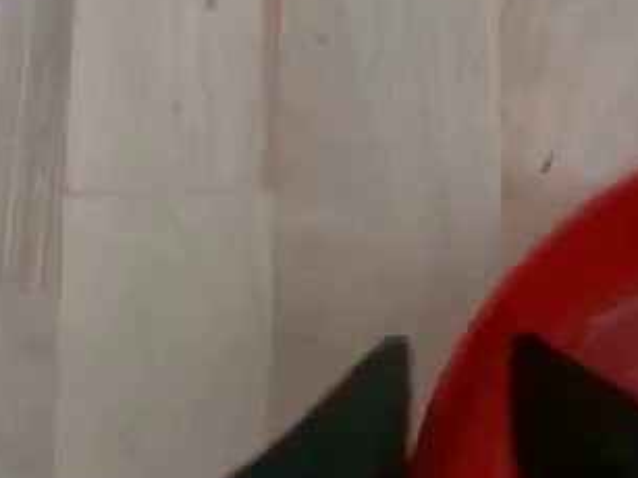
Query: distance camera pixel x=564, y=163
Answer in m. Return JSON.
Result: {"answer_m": 0.130}
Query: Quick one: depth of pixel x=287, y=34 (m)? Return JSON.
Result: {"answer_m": 0.146}
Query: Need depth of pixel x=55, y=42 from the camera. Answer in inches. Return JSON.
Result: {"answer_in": 6.2}
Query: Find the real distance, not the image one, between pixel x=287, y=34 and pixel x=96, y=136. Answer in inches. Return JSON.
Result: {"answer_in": 1.9}
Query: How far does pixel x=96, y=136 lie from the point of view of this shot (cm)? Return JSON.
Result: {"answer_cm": 15.2}
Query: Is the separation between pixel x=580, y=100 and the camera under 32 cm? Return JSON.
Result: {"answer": true}
